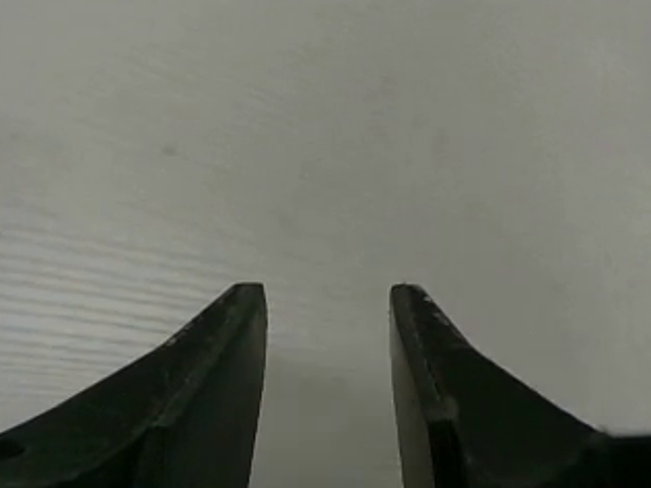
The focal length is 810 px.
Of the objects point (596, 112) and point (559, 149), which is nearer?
point (559, 149)

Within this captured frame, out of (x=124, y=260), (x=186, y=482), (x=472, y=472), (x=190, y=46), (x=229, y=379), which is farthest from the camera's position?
(x=190, y=46)

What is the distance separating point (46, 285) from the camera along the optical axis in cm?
25.3

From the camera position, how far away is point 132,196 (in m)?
0.28

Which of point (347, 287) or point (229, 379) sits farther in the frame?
point (347, 287)

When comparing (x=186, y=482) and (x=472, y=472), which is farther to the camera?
(x=186, y=482)

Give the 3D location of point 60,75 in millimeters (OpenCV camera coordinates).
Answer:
(-89, -57, 270)

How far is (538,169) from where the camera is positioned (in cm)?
42.8

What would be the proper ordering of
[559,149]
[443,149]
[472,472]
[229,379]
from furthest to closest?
[559,149] > [443,149] > [229,379] > [472,472]

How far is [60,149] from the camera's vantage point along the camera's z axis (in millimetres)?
265

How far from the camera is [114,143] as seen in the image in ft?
0.91

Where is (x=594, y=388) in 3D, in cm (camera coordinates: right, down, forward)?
(14.0, 7.5, 41.7)

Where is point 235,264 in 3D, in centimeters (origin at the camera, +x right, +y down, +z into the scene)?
(-3.3, 0.7, 29.7)

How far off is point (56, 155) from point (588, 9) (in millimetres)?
369

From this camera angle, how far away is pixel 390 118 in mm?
364

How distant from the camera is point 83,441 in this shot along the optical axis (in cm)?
7.9

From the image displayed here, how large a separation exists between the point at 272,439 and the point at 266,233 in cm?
7.6

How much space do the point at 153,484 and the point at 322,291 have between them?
24.2 cm

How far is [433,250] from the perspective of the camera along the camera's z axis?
36.4 centimetres

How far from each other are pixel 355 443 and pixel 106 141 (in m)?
0.15

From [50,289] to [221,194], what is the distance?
0.242 feet

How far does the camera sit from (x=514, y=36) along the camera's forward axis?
44.1 centimetres

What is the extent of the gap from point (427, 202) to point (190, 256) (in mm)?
128
